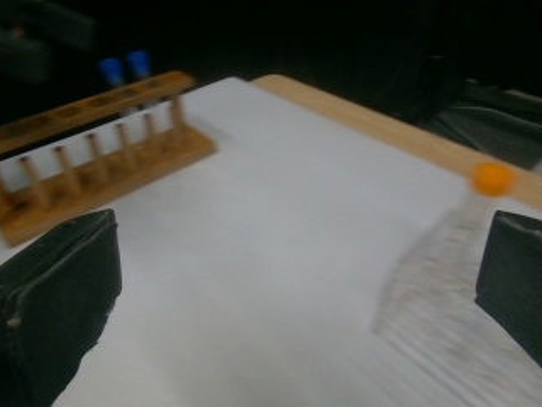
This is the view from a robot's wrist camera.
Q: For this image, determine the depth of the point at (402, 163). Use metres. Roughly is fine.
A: I'd estimate 0.43 m.
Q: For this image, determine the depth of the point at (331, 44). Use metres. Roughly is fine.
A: I'd estimate 1.50 m.
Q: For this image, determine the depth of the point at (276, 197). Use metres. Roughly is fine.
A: I'd estimate 0.39 m.
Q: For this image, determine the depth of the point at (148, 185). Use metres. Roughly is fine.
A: I'd estimate 0.40 m.
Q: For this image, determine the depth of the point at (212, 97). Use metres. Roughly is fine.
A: I'd estimate 0.57 m.
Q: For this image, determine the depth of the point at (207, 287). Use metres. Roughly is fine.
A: I'd estimate 0.30 m.
